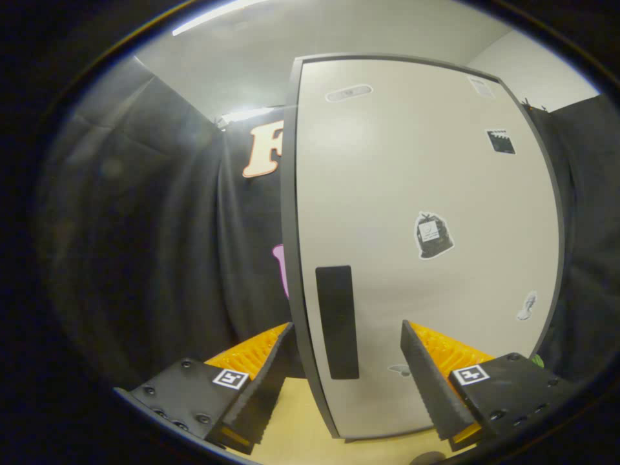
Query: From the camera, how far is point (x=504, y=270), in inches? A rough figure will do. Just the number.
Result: 6
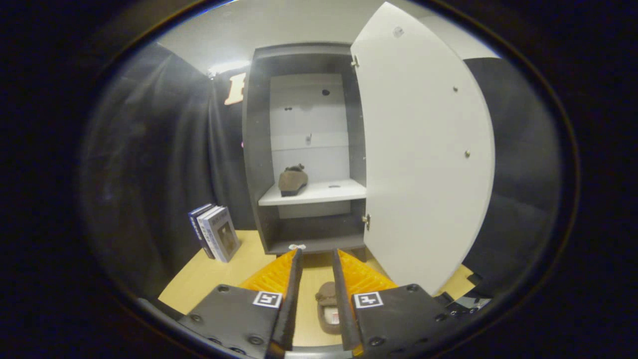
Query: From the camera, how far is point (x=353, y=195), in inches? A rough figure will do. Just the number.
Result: 19
